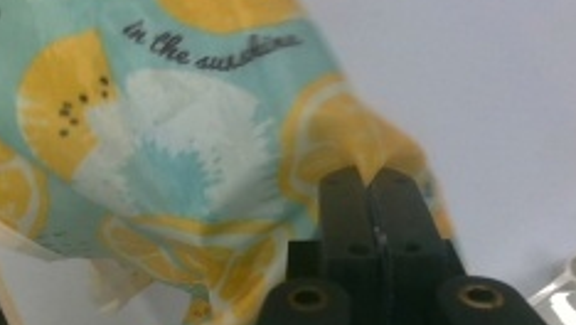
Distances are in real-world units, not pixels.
(1) I'd like to know the distance between pixel <574, 304> and pixel <532, 82>.
Solution: Roughly 139 millimetres in a straight line.
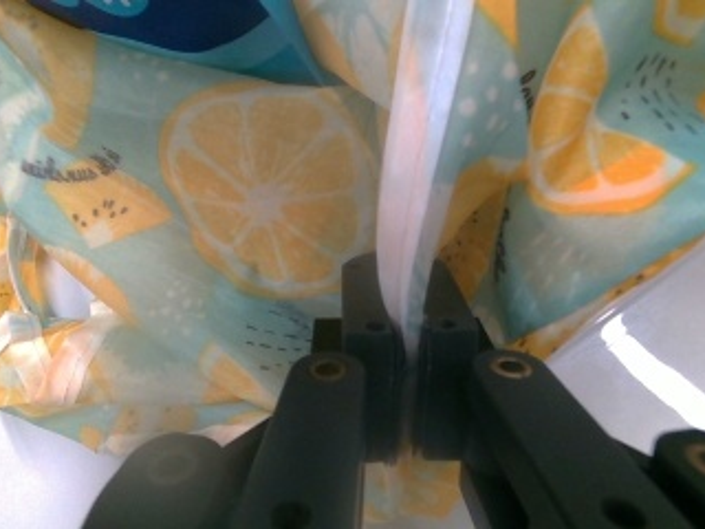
(2) I'd like to know the distance between pixel <527, 340> and pixel <210, 109>.
Solution: Roughly 90 millimetres in a straight line.
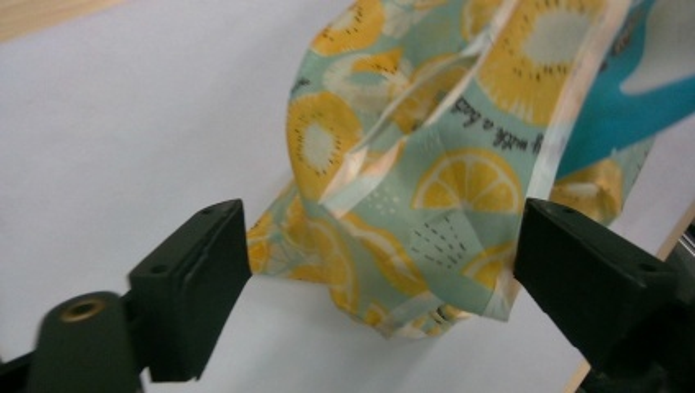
(3) I'd like to know the distance between pixel <149, 176> and pixel <202, 164>.
Solution: Roughly 39 millimetres in a straight line.
